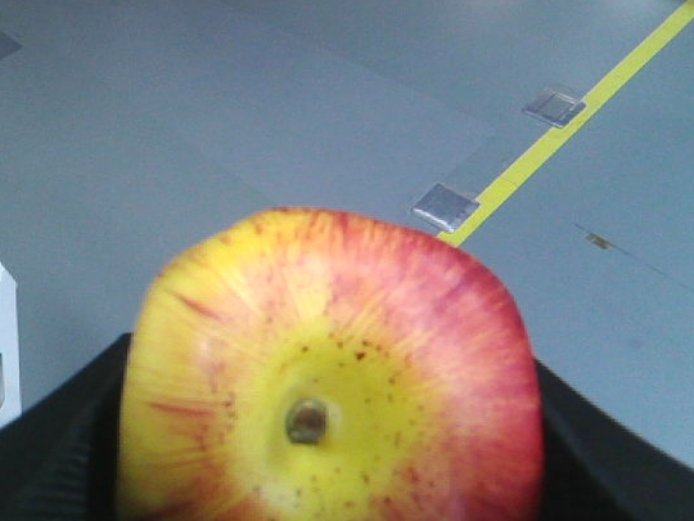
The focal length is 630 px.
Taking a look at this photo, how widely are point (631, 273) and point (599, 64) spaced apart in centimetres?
71.6

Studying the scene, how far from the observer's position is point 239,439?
0.301ft

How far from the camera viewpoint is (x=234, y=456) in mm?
91

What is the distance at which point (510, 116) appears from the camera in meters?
1.688

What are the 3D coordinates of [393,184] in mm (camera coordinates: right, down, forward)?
(118, -190, 1581)

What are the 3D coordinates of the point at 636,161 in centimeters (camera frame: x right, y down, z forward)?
(68.9, -23.8, 154.3)

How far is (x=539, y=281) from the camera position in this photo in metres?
1.366

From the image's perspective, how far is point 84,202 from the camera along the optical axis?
1.656 m

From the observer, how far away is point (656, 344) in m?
1.253

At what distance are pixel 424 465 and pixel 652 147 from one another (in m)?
1.672

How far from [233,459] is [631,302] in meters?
1.355

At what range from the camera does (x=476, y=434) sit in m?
0.092

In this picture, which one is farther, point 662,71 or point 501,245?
point 662,71

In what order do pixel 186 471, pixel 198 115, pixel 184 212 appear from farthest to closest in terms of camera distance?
pixel 198 115, pixel 184 212, pixel 186 471

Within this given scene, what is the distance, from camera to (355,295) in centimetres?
9.8

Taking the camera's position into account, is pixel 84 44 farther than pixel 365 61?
Yes

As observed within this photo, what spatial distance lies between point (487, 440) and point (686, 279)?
1409 millimetres

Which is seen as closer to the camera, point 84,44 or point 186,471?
point 186,471

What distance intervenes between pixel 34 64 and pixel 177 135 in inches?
28.32

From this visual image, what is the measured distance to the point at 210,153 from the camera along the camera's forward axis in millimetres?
1725

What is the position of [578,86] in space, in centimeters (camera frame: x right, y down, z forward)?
(62.6, -47.1, 173.1)

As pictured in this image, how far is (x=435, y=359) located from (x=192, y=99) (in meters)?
1.919

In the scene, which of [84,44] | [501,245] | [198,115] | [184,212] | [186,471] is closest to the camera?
[186,471]
